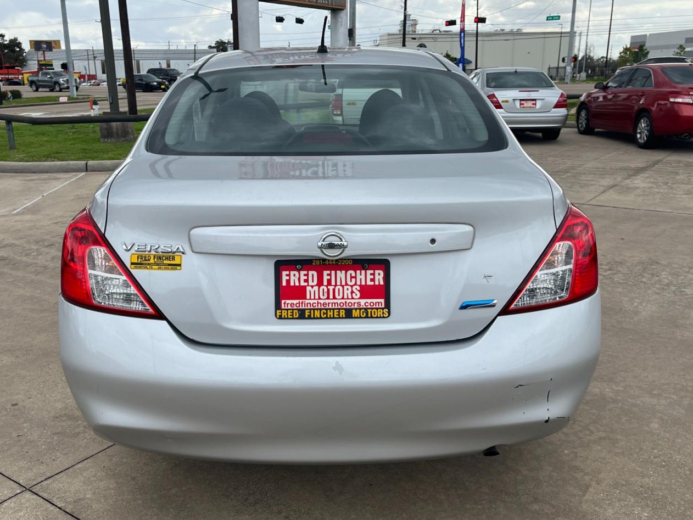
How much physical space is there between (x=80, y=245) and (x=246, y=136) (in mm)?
845

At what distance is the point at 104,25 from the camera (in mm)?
16715

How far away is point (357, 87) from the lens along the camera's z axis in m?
3.24

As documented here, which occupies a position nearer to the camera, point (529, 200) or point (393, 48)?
point (529, 200)

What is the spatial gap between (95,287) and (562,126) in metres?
13.6

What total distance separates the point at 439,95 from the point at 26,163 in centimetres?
990

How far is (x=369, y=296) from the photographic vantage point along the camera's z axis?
2.19 metres

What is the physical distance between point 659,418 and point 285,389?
2059 millimetres

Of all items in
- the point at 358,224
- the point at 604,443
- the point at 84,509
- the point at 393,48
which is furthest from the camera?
the point at 393,48

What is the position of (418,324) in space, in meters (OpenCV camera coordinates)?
(0.22, 0.20, 2.20)

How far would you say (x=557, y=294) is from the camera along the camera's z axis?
7.55 ft

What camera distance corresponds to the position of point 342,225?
2129 mm

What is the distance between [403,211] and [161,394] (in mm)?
912

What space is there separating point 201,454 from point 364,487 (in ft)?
2.71

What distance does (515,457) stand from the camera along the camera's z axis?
307 cm

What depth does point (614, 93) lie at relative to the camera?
14276 mm

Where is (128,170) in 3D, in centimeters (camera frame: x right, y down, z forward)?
(-77, -32, 255)

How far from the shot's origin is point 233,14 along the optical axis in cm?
2012

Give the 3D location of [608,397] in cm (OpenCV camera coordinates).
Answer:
(128, 67, 358)

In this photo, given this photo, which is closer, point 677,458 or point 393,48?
point 677,458

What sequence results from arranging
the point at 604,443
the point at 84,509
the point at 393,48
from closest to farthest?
1. the point at 84,509
2. the point at 604,443
3. the point at 393,48

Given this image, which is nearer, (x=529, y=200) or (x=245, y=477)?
(x=529, y=200)

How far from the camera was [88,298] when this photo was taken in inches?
89.5
